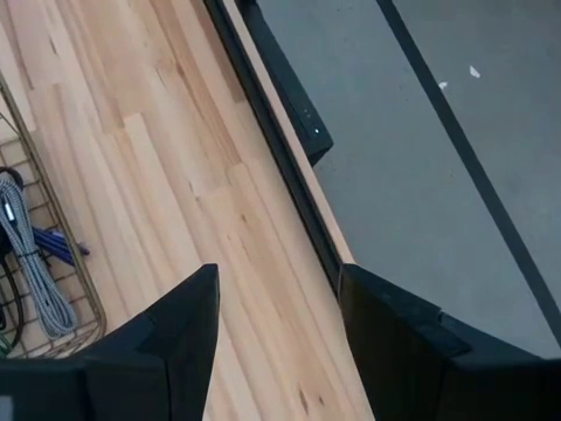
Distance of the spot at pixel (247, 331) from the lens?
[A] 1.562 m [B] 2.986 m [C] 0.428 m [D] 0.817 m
[C]
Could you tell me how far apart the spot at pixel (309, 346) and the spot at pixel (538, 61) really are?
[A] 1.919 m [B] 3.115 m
[A]
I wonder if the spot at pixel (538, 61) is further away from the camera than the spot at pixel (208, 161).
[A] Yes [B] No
[A]
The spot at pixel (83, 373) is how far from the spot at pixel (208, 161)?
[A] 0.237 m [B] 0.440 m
[B]
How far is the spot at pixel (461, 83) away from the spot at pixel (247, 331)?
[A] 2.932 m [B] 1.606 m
[B]
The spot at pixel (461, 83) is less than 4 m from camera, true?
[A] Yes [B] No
[A]
